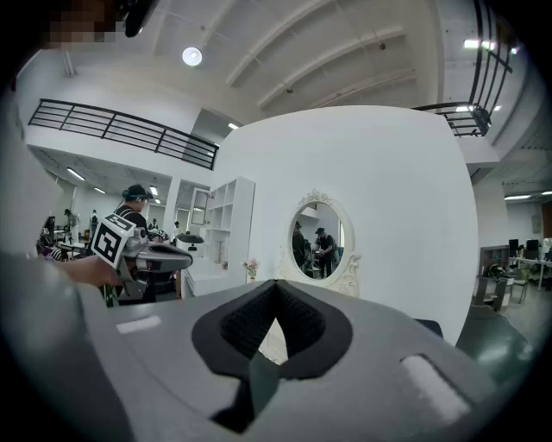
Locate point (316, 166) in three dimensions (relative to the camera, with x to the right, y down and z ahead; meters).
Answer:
(0.191, -0.260, 0.601)

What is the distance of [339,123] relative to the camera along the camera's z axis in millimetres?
533

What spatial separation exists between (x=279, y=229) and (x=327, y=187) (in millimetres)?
323

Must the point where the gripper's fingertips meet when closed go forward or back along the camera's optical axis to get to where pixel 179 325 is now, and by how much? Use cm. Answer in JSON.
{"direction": "back", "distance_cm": 6.4}

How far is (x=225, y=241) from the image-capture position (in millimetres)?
999

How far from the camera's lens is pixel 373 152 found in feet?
1.40

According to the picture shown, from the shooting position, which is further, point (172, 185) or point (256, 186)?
point (172, 185)

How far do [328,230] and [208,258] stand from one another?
1039 millimetres

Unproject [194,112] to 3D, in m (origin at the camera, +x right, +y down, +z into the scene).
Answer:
(-1.256, -1.613, 1.449)

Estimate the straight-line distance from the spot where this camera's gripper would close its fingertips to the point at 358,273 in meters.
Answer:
0.48

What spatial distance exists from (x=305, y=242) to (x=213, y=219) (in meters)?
0.81

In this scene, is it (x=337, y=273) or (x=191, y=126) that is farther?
(x=191, y=126)

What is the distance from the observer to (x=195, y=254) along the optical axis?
4.028 feet

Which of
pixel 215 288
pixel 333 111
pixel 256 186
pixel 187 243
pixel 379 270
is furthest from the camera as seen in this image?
pixel 187 243

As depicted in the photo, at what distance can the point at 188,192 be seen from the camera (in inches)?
59.10

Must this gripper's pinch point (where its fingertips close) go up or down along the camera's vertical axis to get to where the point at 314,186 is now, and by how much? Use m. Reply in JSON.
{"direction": "up", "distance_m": 0.210}

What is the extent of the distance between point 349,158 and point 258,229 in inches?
24.94

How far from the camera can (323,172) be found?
571 millimetres

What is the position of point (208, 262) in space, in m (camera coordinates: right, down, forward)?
(-0.581, 0.369, 0.993)

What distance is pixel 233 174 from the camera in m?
1.15

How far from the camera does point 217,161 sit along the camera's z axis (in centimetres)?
149.5

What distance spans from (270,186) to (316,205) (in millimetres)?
337

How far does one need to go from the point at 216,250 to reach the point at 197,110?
2.11m

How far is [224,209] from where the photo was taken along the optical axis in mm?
879

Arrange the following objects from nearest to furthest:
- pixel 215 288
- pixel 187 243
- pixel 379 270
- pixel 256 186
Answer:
pixel 379 270
pixel 215 288
pixel 256 186
pixel 187 243

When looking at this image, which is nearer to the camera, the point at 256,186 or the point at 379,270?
the point at 379,270

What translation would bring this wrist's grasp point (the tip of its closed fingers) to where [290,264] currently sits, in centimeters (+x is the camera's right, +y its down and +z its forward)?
(7.0, 17.1, 51.1)
